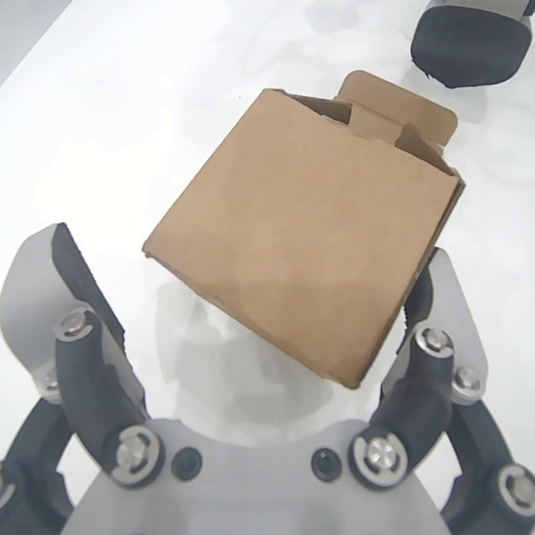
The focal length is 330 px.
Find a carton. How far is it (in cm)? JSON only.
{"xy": [307, 238], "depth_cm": 10.1}
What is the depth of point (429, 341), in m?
0.08
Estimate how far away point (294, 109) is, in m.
0.12
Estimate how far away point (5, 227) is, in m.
0.21
